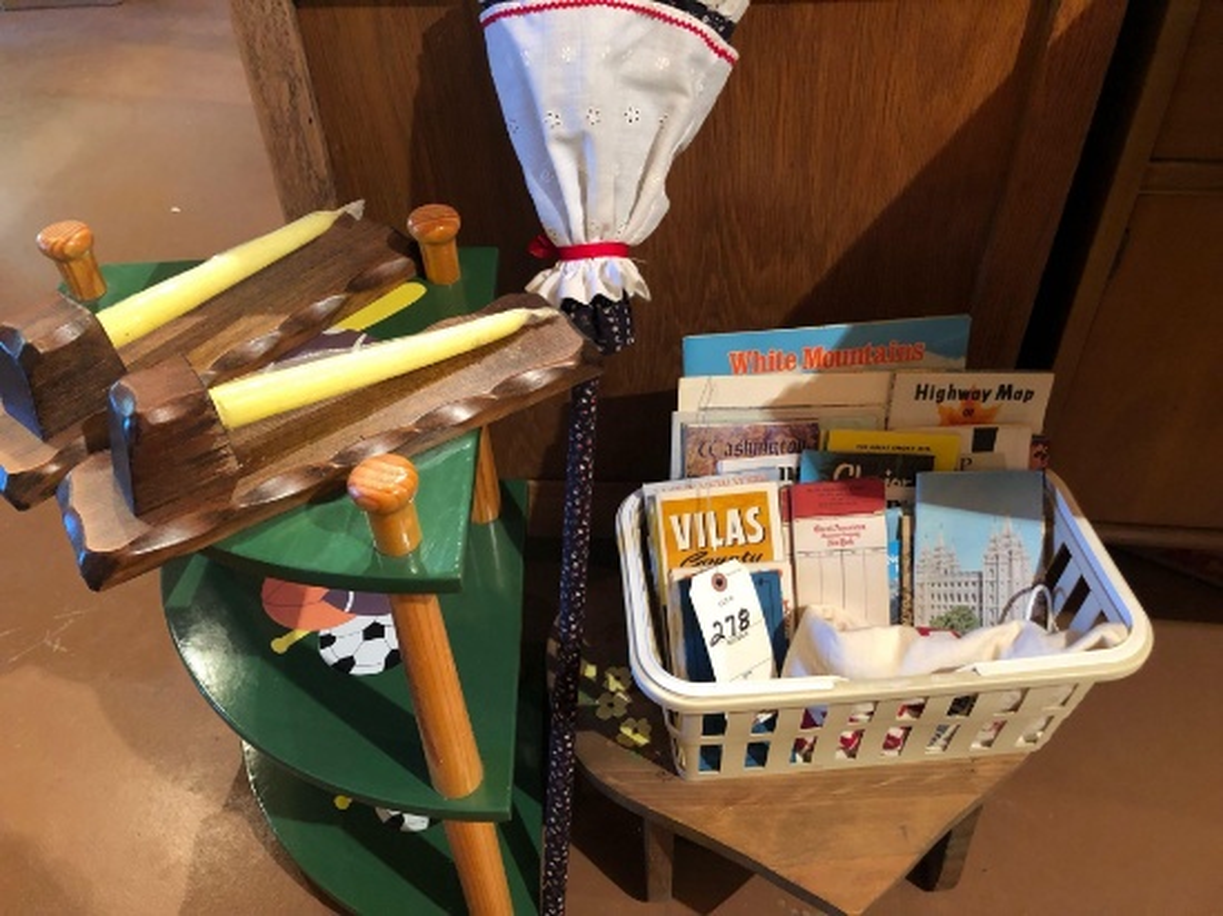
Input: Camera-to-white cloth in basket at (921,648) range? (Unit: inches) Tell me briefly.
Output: I'd estimate 39.1 inches.
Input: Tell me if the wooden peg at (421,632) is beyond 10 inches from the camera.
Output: yes
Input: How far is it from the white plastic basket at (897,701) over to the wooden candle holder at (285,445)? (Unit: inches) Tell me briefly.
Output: Around 16.4 inches, point to point.
